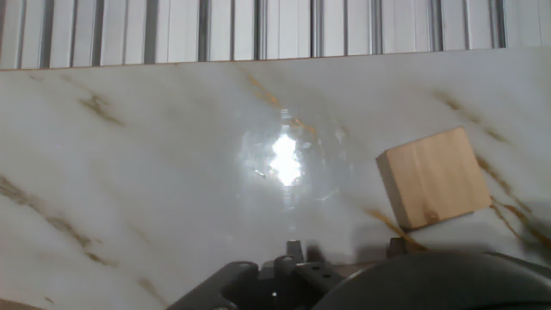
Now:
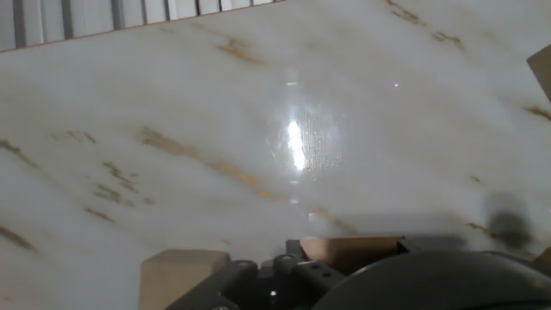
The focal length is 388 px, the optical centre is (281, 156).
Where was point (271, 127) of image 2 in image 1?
[117, 190]
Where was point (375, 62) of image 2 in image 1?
[229, 139]
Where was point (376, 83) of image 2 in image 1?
[226, 160]
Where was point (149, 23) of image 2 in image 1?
[22, 68]
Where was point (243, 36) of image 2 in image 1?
[106, 94]
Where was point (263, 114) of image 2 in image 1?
[111, 176]
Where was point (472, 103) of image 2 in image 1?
[315, 196]
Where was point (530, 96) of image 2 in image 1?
[374, 196]
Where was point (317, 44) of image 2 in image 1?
[176, 112]
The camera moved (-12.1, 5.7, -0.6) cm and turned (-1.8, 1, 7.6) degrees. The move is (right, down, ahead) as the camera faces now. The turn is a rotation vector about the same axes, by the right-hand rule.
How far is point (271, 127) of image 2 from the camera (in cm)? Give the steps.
Same point in image 1: (117, 190)
Lens distortion: small
With the camera's turn undone = (117, 190) rotated by (1.8, -1, -7.6) degrees = (115, 200)
Parallax in x = 115 − 271 = -156 px
Pixels from centre = 115 − 281 = -166 px
Depth = (focal length × move right − pixels from centre × move ahead) / parallax = (388 × (-12.1) − (-166) × (-0.6)) / (-156) = (-4694.8 − 99.6) / (-156) = -4794.4 / (-156) = 30.7 cm
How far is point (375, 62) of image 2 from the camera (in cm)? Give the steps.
Same point in image 1: (229, 139)
Lens distortion: small
With the camera's turn undone = (229, 139) rotated by (1.8, -1, -7.6) degrees = (219, 134)
Parallax in x = 219 − 375 = -156 px
Pixels from centre = 219 − 281 = -62 px
Depth = (focal length × move right − pixels from centre × move ahead) / parallax = (388 × (-12.1) − (-62) × (-0.6)) / (-156) = (-4694.8 − 37.2) / (-156) = -4732 / (-156) = 30.3 cm
